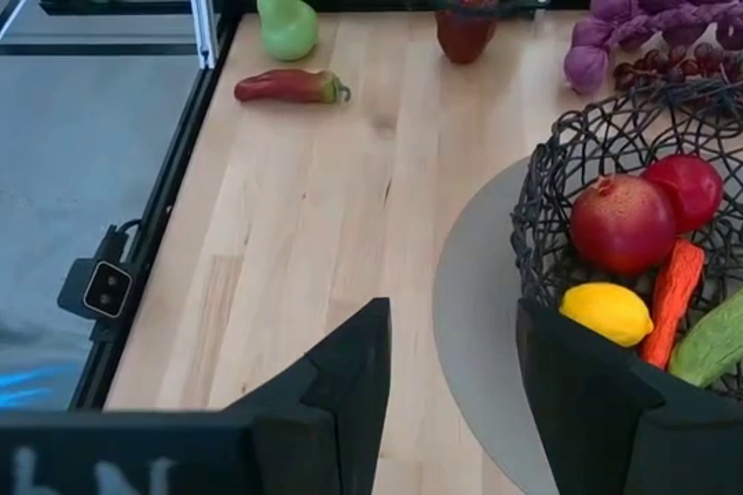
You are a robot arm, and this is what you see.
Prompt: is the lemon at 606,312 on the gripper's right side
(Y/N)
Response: Y

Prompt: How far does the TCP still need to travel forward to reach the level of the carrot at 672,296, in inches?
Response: approximately 8.8 in

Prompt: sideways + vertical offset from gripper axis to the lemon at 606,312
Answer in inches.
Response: 5.6 in right, 4.5 in down

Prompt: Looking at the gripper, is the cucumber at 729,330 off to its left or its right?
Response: right

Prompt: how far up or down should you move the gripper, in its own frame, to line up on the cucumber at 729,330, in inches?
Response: 4.8 in down

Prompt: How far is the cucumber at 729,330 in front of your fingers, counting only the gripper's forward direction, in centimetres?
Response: approximately 19.0 cm

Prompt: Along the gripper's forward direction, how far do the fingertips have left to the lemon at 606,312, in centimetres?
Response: approximately 20.4 cm

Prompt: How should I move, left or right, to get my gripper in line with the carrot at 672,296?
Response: right

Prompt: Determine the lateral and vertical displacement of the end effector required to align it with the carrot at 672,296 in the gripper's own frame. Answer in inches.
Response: 8.0 in right, 4.3 in down

